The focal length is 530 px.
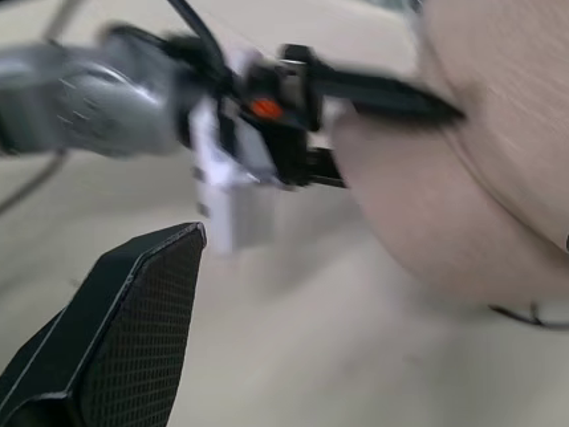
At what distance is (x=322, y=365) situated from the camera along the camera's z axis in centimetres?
31.7

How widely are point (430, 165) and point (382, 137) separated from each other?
0.028 meters

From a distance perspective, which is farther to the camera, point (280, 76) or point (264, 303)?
point (264, 303)

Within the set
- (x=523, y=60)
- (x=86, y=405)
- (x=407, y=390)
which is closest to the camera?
(x=86, y=405)

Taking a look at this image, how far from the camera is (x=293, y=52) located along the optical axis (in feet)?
0.811

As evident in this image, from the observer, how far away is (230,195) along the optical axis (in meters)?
0.263

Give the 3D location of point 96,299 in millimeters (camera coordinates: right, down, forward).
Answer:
(-25, 11, 71)

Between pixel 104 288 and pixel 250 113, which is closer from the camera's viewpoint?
pixel 104 288

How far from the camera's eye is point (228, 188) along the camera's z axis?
0.260 metres

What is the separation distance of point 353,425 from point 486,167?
0.547 ft

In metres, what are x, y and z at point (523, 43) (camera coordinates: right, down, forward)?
(0.097, -0.070, 0.206)

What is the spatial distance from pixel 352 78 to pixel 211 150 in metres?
0.076

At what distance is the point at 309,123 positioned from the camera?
0.245 meters

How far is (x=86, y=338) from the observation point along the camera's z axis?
0.064m

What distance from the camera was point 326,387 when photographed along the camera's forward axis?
1.011 ft

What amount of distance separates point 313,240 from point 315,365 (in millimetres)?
93

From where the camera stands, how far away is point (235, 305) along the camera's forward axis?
1.134 feet

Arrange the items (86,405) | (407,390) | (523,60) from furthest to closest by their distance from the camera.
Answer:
(407,390) > (523,60) > (86,405)

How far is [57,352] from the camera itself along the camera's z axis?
0.207 feet

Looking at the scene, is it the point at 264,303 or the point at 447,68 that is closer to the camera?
the point at 447,68

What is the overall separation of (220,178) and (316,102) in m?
0.059

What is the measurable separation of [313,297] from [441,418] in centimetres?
10.7

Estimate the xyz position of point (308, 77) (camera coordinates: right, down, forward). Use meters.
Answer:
(0.011, -0.062, 0.237)
